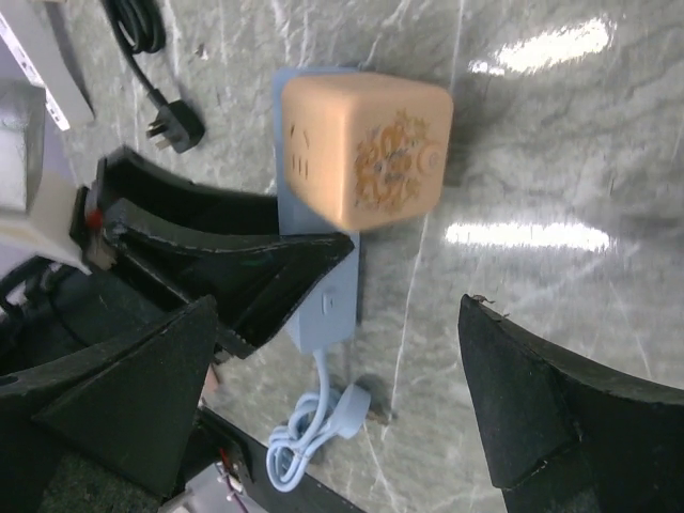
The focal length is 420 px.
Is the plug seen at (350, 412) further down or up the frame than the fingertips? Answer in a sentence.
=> In the frame, the plug seen at (350, 412) appears further down.
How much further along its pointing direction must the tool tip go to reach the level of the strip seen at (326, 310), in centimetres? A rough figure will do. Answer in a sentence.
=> The along-axis distance from the fingertips to the strip seen at (326, 310) works out to 6 centimetres.
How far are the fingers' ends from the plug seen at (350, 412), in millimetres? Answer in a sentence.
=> The plug seen at (350, 412) is located 178 millimetres from the end effector's fingertips.
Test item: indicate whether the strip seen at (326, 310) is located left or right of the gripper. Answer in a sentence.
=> The strip seen at (326, 310) is positioned to the gripper's left.
